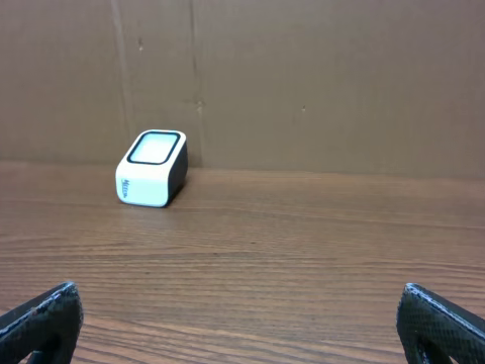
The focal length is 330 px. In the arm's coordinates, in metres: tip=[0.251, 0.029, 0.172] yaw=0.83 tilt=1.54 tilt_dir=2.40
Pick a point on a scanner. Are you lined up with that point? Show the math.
Scanner: at (153, 168)
Going straight down, the gripper lands: below the image
Gap right in the image ≈ -0.136 m
Gap up in the image ≈ 0.390 m
Image right, in the arm's axes = (cos(yaw), sin(yaw)) = (cos(0.83), sin(0.83)) = (0.675, 0.738)
Image up, in the arm's axes = (-sin(yaw), cos(yaw)) = (-0.738, 0.675)
Move = gap right × image right + gap up × image up = -0.136 × (0.675, 0.738) + 0.390 × (-0.738, 0.675) = (-0.380, 0.163) m
Target = tip + move = (0.251, 0.029) + (-0.380, 0.163) = (-0.129, 0.192) m
Length of the move = √((-0.380)² + 0.163²) = 0.413 m
Lined up (within 0.02 m)? 0.413 ≥ 0.02, so no
